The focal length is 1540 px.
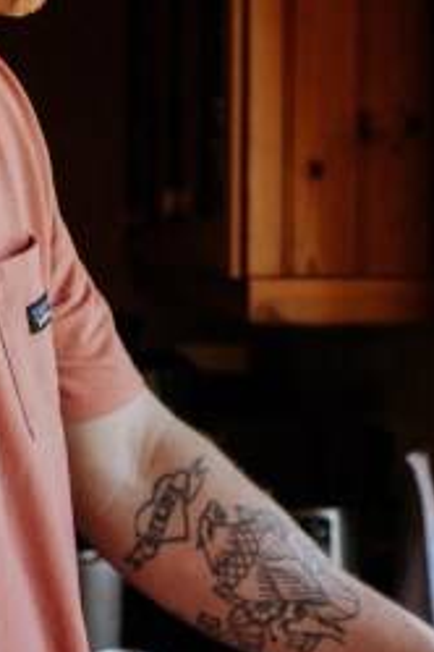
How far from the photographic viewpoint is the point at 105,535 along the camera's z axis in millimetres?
1275

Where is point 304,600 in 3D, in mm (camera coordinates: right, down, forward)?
(69, 217, 1220)

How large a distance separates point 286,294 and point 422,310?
0.18 meters

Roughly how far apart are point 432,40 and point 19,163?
3.34 feet

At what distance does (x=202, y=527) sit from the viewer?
4.11 feet

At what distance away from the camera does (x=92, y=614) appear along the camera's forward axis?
1903 mm

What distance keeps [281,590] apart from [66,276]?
31cm

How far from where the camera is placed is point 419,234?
2.02m

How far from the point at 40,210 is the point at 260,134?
2.72 feet

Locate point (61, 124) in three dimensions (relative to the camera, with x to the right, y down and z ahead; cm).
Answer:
(-39, -51, 388)

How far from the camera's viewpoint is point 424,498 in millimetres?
1839

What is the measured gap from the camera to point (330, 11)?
197 cm

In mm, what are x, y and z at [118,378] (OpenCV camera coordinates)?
(-81, 43, 1273)

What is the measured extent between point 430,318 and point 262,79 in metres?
0.38

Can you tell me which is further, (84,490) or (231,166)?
(231,166)

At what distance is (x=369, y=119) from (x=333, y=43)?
108 mm

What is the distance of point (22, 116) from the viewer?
1192 millimetres

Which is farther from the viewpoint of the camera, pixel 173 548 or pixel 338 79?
pixel 338 79

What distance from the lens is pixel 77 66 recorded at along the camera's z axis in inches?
152

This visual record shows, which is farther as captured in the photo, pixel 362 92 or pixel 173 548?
pixel 362 92

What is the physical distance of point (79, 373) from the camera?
1.25 metres
